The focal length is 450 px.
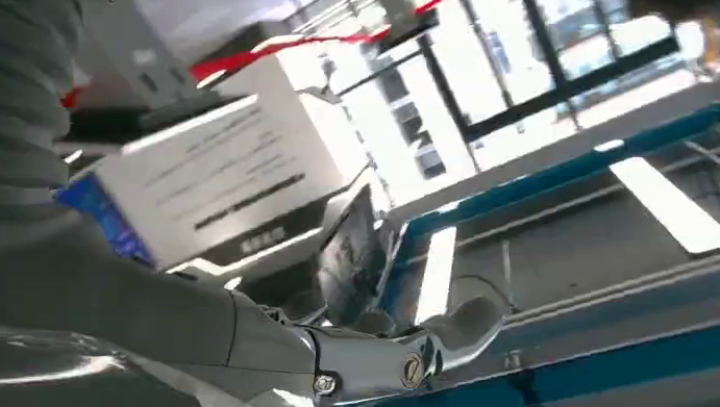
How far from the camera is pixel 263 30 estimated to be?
4.926 metres

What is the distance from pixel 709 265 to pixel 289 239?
155.73 inches

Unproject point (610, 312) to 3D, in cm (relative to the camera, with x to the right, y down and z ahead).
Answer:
(114.2, 50.1, 202.4)

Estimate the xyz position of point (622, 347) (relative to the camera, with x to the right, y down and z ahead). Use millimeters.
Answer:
(1107, 607, 1862)

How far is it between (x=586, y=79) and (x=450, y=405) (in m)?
3.637

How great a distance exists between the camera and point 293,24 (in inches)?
201.31

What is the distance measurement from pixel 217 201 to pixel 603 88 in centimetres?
433.0

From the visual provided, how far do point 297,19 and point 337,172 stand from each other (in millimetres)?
1801

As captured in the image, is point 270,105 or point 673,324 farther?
point 270,105

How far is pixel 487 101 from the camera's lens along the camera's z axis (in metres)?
4.835

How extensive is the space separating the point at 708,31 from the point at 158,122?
1.748m

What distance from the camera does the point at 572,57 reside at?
4490mm

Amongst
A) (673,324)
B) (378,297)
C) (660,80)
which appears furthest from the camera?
(660,80)

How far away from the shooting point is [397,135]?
5.151 meters

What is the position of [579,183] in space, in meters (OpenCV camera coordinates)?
(1.789, -0.160, 3.634)

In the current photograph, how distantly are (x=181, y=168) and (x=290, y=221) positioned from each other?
140.6 cm

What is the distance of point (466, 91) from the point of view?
484.8cm

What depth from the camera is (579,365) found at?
196.8cm

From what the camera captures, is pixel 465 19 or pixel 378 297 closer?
pixel 378 297

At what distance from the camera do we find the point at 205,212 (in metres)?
5.358

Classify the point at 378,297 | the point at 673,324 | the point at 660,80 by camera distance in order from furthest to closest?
the point at 660,80, the point at 378,297, the point at 673,324

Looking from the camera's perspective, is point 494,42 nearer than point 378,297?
No

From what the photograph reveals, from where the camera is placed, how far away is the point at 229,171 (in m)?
5.113
